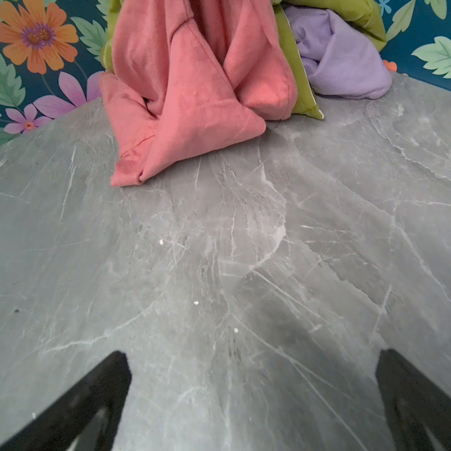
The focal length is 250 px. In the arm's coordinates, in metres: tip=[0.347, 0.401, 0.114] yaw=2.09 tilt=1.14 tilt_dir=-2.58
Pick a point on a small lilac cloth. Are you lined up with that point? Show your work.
Small lilac cloth: pixel (339, 58)
Where the gripper would land if lowered vertically: (260, 393)
Offset right in the image ≈ 0.102 m
Offset up in the image ≈ 0.301 m
Image right, in the arm's axes = (cos(yaw), sin(yaw)) = (cos(2.09), sin(2.09)) = (-0.496, 0.868)
Image up, in the arm's axes = (-sin(yaw), cos(yaw)) = (-0.868, -0.496)
Move = offset right × image right + offset up × image up = 0.102 × (-0.496, 0.868) + 0.301 × (-0.868, -0.496) = (-0.312, -0.061) m
New position = tip + move = (0.347, 0.401) + (-0.312, -0.061) = (0.035, 0.340) m
Length of the move = √((-0.312)² + (-0.061)²) = 0.318 m
Lined up (within 0.02 m)? 0.318 ≥ 0.02, so no
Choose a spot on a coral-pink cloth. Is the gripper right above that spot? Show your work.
Coral-pink cloth: pixel (186, 97)
Where the gripper would land if lowered vertically: (260, 393)
Offset right in the image ≈ -0.063 m
Offset up in the image ≈ 0.217 m
Image right, in the arm's axes = (cos(yaw), sin(yaw)) = (cos(2.09), sin(2.09)) = (-0.496, 0.868)
Image up, in the arm's axes = (-sin(yaw), cos(yaw)) = (-0.868, -0.496)
Move = offset right × image right + offset up × image up = -0.063 × (-0.496, 0.868) + 0.217 × (-0.868, -0.496) = (-0.157, -0.162) m
New position = tip + move = (0.347, 0.401) + (-0.157, -0.162) = (0.190, 0.239) m
Length of the move = √((-0.157)² + (-0.162)²) = 0.226 m
Lined up (within 0.02 m)? 0.226 ≥ 0.02, so no
